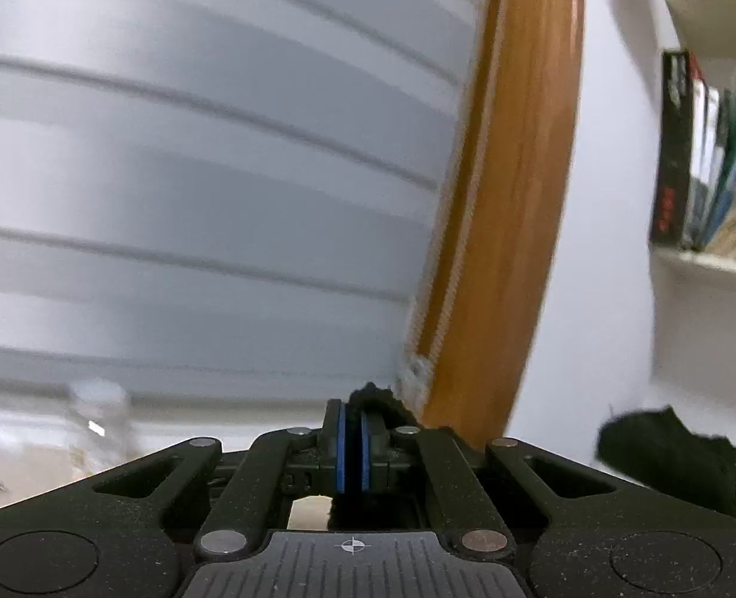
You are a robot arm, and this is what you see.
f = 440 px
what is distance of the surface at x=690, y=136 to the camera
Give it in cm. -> 57.6 cm
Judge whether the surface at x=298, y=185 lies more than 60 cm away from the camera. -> nope
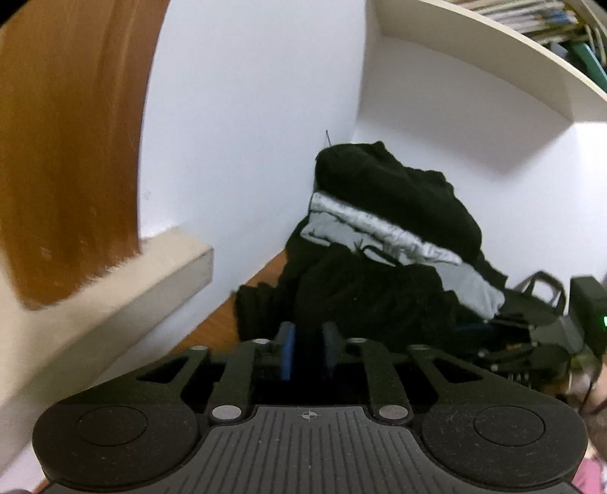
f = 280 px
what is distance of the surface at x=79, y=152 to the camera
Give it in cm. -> 7.8 cm
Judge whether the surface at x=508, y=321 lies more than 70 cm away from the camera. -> nope
